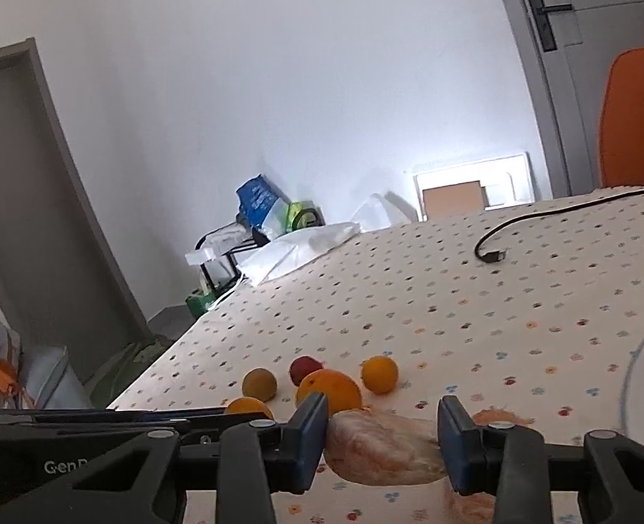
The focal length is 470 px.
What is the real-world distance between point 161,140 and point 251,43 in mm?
745

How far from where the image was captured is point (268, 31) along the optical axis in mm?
1833

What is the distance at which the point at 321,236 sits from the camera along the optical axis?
0.610 metres

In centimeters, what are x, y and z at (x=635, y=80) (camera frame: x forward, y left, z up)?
(56.5, -46.7, 29.1)

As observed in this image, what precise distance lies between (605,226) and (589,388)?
9.38 inches

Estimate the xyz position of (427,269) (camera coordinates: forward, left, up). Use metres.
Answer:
(0.457, -0.104, -0.007)

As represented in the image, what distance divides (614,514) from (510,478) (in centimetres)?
2.1

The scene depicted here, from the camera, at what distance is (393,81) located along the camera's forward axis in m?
1.719

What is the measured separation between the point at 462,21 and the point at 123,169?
1952 millimetres

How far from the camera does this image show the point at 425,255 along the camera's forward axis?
0.493m

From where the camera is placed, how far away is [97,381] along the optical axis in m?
2.485

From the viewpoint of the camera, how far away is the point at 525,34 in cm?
140.2

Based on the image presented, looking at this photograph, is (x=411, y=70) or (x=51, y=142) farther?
(x=51, y=142)

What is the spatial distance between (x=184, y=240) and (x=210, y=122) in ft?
2.331

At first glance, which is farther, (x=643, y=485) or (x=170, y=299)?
(x=170, y=299)

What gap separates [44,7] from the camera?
2.263 meters

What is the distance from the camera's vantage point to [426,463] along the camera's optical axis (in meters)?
0.109

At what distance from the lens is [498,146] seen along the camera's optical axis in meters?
1.648

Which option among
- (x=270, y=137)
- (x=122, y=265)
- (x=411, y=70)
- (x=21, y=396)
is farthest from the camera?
(x=122, y=265)

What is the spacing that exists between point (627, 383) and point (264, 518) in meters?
0.175

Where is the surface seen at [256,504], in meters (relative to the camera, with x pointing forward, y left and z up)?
(0.065, 0.011, -0.036)

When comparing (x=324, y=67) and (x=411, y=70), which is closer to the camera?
(x=411, y=70)

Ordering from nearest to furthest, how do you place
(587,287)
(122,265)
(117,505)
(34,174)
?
(117,505)
(587,287)
(34,174)
(122,265)
